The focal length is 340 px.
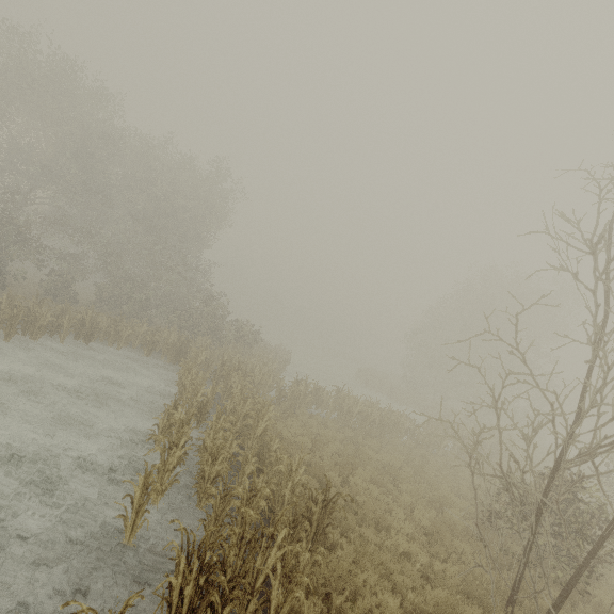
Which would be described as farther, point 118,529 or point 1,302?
point 1,302

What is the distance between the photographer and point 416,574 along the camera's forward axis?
7510mm

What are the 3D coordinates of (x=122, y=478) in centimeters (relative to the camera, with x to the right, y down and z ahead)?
(-442, 411, 790)

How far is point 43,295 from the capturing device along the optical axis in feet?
76.1

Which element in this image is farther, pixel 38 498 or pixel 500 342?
pixel 500 342

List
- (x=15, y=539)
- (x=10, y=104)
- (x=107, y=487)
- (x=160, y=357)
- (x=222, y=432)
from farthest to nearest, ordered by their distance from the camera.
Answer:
(x=10, y=104) > (x=160, y=357) > (x=222, y=432) > (x=107, y=487) > (x=15, y=539)

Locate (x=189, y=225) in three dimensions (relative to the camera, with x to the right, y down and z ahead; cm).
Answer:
(-961, -655, 2780)

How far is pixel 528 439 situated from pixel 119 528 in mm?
8798

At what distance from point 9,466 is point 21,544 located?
244 cm

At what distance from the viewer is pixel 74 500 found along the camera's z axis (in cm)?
669

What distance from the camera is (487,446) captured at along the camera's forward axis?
23.5 m

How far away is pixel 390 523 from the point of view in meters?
9.35

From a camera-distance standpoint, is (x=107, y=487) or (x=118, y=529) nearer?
(x=118, y=529)

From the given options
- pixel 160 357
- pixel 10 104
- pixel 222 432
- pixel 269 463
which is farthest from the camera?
pixel 10 104

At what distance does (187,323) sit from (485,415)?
3135cm

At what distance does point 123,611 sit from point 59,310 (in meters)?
19.0

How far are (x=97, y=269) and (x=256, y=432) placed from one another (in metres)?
26.0

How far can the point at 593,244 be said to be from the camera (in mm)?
7931

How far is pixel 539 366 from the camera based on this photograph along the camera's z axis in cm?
3343

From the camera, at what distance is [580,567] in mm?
6695

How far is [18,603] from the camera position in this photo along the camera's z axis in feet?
14.6

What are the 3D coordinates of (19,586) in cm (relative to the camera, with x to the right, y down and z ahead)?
(-415, 405, 468)

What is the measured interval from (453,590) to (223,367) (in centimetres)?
1177
